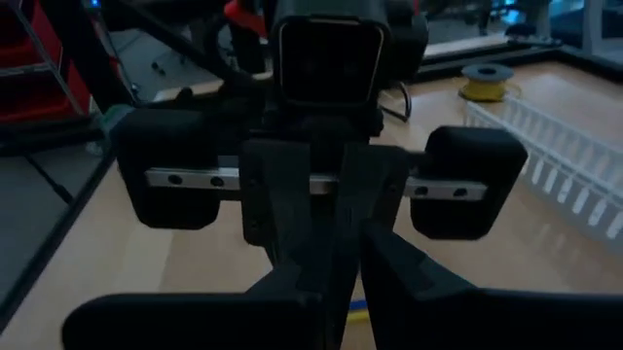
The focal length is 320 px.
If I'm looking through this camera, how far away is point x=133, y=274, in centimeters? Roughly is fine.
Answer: ~28 centimeters.
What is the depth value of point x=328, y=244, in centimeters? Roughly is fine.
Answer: ~8 centimeters.
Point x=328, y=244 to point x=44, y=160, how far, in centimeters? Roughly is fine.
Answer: ~260 centimeters.
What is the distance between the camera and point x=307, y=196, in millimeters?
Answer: ~140 millimeters.
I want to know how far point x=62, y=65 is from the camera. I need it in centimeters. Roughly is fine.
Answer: ~180 centimeters.
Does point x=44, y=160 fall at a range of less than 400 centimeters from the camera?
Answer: Yes.
